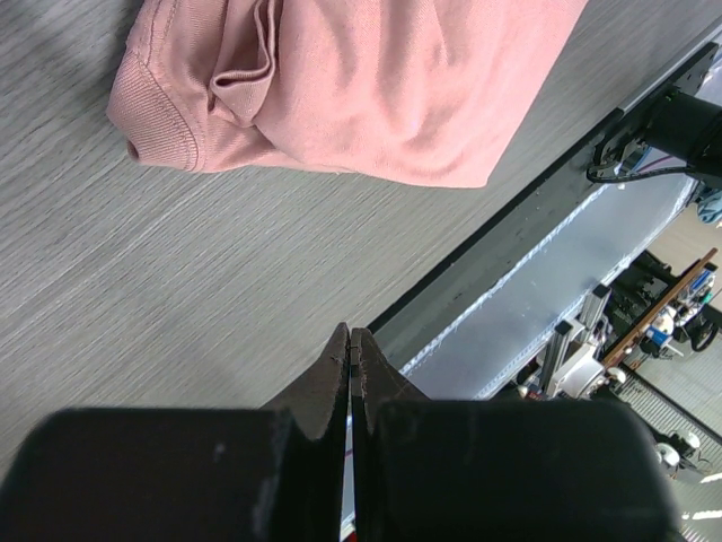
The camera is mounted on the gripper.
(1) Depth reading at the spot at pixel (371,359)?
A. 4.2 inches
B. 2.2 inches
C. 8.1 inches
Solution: A. 4.2 inches
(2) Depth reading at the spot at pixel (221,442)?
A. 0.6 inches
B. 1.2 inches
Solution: B. 1.2 inches
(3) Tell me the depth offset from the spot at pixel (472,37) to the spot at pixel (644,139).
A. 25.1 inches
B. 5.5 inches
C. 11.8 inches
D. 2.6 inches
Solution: C. 11.8 inches
